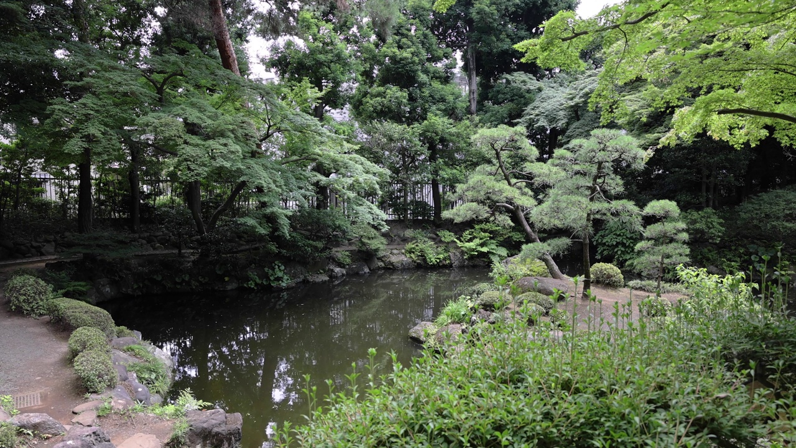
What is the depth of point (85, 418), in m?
3.303
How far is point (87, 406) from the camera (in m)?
3.479
